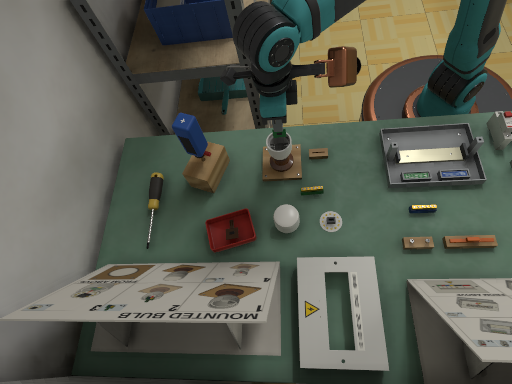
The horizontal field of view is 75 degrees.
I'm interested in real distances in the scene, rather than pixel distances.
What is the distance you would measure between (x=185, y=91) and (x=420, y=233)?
3.729ft

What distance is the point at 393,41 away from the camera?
6.897ft

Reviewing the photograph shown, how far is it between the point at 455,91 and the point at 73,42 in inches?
44.12

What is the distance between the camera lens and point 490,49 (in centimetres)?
95.9

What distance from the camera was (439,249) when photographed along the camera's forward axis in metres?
0.732

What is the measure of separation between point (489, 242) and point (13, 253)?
0.945 metres

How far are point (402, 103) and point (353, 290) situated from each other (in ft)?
3.190

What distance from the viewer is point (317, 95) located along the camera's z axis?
200.3 centimetres

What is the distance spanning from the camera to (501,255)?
2.324ft

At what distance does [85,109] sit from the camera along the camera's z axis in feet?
2.794

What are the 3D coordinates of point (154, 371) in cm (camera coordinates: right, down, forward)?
(-21.4, 37.8, 70.7)

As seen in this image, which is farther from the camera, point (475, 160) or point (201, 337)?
point (475, 160)

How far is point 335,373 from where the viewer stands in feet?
2.159

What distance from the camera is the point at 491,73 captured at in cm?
136.5

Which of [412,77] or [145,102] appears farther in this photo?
[412,77]

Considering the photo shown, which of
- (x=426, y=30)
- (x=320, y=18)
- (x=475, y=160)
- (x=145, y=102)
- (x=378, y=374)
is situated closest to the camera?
(x=320, y=18)

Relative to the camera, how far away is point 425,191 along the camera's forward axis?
0.793 m

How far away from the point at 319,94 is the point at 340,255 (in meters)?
1.454

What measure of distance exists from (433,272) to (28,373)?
32.87 inches

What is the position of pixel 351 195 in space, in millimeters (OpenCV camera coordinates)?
(232, 9, 816)

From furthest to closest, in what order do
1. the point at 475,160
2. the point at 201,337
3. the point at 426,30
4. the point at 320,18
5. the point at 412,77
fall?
the point at 426,30
the point at 412,77
the point at 475,160
the point at 201,337
the point at 320,18

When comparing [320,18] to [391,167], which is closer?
[320,18]

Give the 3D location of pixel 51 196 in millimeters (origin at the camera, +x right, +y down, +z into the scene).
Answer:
(-440, 10, 723)
